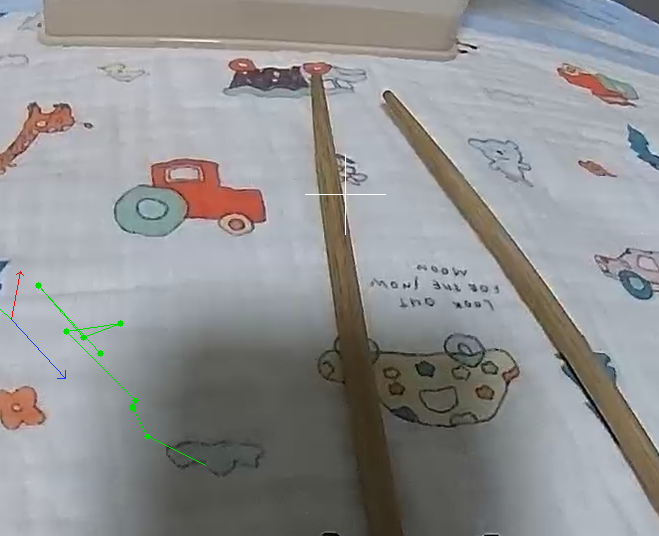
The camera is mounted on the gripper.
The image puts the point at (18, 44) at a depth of 24.2 cm.
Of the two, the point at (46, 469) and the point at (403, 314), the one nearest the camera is the point at (46, 469).
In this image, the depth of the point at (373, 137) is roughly 21.7 cm.
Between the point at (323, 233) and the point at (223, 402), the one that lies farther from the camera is the point at (323, 233).
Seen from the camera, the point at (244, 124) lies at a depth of 21.3 cm.
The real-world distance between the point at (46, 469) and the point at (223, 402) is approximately 4.5 cm.
